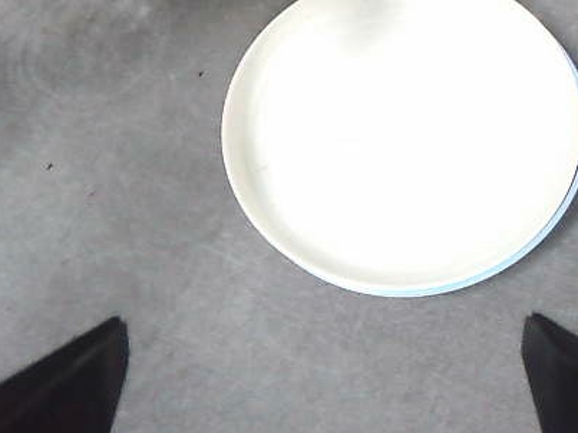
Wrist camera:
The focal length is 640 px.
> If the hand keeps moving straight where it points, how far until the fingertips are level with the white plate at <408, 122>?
10.9 inches.
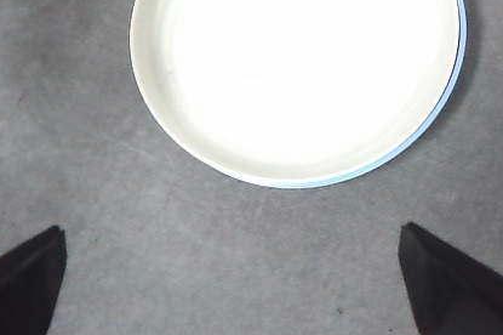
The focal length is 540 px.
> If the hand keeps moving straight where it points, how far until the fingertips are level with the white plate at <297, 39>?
10.1 inches.
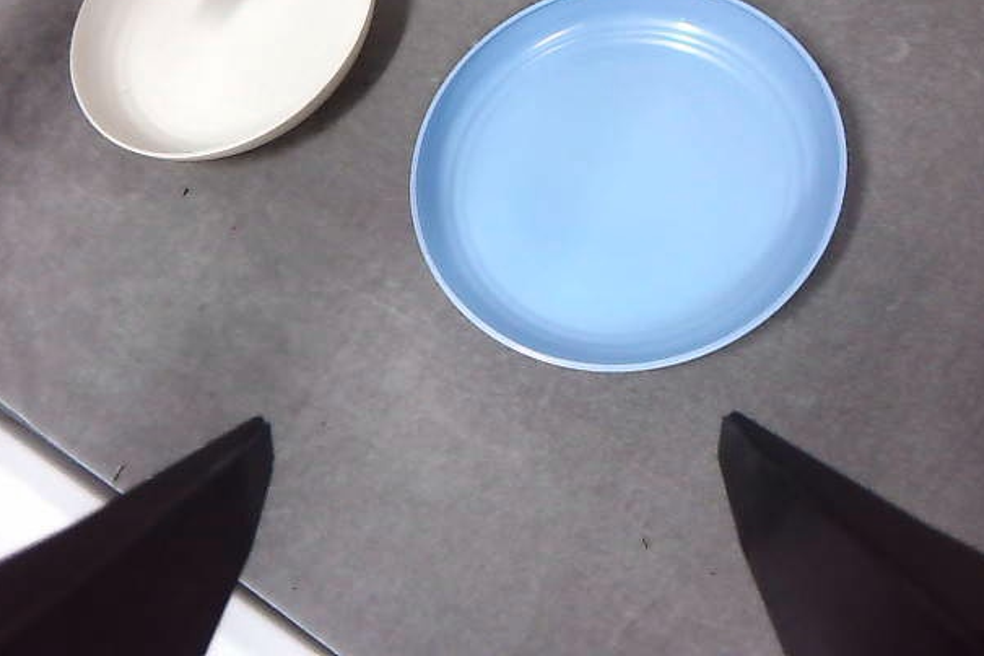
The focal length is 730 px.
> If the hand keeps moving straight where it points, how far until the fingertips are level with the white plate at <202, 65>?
13.8 inches.
